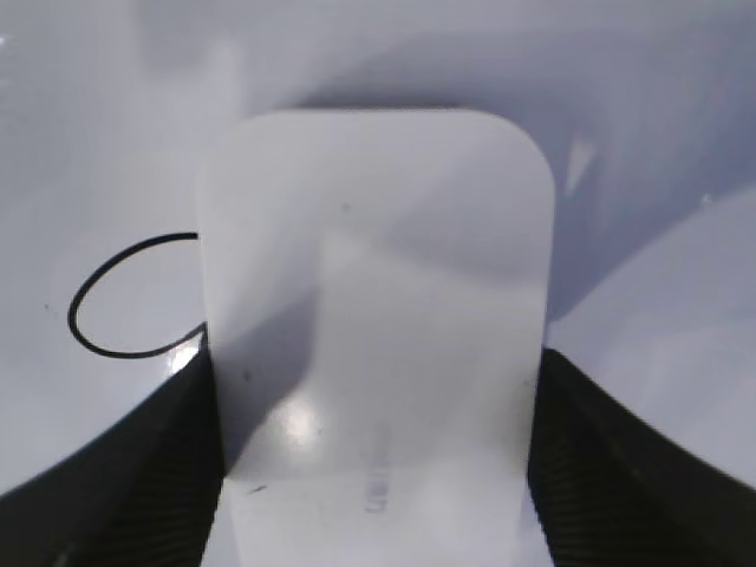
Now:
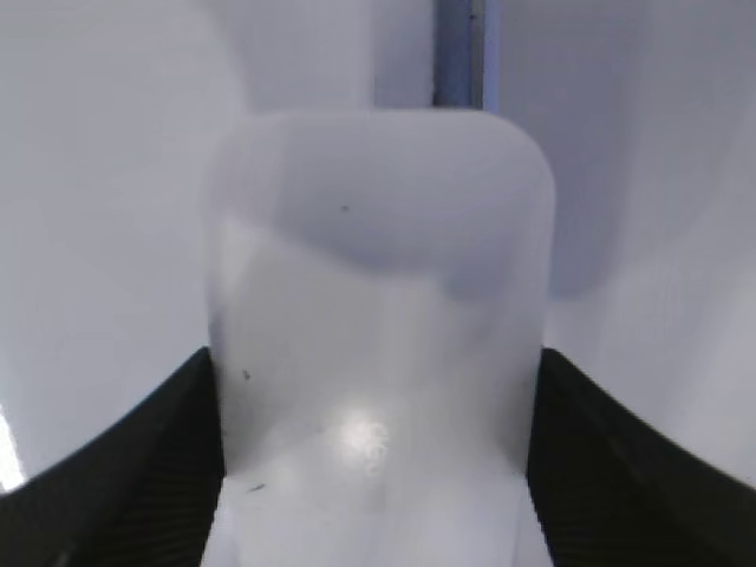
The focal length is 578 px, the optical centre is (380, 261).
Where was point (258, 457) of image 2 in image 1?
moved
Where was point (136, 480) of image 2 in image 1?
on the gripper
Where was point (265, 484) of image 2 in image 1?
moved
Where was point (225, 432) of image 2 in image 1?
on the gripper
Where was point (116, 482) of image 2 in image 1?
on the gripper
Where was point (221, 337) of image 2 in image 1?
moved
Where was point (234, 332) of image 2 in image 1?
moved
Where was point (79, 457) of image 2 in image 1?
on the gripper
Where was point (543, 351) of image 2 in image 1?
on the gripper
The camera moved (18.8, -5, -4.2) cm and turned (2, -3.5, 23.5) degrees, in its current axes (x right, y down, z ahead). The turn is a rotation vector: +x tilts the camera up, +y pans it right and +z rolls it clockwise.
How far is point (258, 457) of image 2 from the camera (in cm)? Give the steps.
Same point in image 1: it moved, so can't triangulate
Estimated depth ≈ 11.2 cm
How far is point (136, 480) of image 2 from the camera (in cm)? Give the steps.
Same point in image 1: it moves with the camera, so can't triangulate
Estimated depth ≈ 7.5 cm
